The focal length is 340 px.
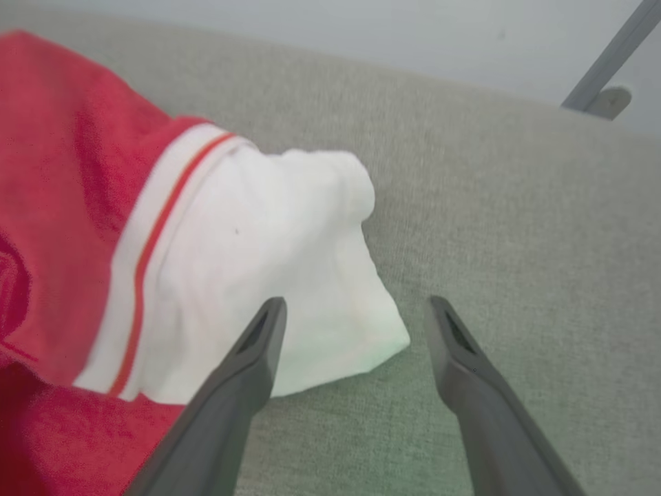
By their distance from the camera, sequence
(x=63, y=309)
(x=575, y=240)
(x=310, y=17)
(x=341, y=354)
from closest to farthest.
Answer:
(x=63, y=309)
(x=341, y=354)
(x=575, y=240)
(x=310, y=17)

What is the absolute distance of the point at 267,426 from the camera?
5.39 inches

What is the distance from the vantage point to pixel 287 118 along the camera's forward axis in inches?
7.97

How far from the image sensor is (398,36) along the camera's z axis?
35.3 centimetres

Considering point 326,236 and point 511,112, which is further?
point 511,112

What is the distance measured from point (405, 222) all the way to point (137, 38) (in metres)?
0.214

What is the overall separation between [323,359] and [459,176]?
13.2 cm

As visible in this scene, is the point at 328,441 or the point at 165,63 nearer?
the point at 328,441

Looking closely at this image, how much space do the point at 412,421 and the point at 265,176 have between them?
11.7 cm

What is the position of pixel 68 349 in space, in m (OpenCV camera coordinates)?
(-0.072, 0.028, 0.094)

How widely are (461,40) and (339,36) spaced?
13.0 centimetres

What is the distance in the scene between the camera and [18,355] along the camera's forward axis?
0.284 ft

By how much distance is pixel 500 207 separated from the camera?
0.617 ft

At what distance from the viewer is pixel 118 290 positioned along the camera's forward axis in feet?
0.368

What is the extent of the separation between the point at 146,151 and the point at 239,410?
10.5 cm

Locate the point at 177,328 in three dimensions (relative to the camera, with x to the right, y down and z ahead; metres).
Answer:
(-0.053, 0.028, 0.120)

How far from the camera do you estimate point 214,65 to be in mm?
217

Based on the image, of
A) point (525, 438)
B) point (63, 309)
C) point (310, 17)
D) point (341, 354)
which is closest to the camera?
point (525, 438)

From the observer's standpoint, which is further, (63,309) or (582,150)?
(582,150)

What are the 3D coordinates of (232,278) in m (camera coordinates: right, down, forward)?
(-0.035, 0.011, 0.124)

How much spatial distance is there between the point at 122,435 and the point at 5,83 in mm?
129

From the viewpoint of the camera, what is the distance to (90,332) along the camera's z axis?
10.0 cm

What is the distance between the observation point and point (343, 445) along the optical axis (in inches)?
5.34
